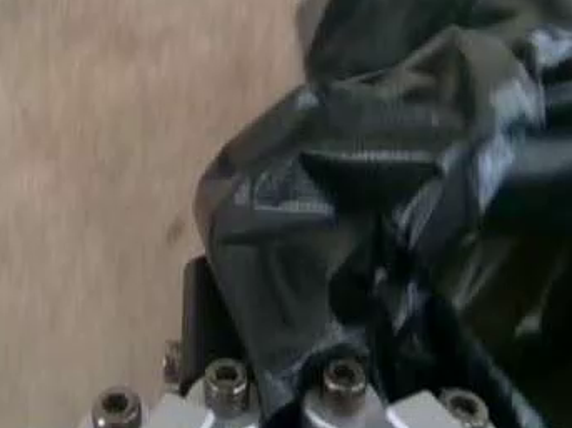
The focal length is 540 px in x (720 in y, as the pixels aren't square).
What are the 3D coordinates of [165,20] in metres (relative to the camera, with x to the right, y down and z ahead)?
(-0.131, -0.158, 0.580)

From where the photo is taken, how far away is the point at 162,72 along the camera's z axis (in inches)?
21.88

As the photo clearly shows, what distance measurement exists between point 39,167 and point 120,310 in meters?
0.137

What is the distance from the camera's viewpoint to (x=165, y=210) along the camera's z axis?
500 millimetres

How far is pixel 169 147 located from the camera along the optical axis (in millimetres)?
526

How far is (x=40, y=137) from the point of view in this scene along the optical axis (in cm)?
50.0

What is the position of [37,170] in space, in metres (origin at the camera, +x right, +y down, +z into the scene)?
(-0.236, -0.031, 0.487)

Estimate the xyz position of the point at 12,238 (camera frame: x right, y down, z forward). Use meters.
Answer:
(-0.248, 0.017, 0.459)

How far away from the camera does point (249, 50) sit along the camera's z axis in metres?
0.589

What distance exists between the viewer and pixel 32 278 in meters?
0.450

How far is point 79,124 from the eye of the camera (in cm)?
51.4

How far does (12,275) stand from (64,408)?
104mm

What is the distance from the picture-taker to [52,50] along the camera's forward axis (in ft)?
1.763

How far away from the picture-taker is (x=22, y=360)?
424 millimetres

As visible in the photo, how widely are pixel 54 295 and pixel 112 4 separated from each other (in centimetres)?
25.7
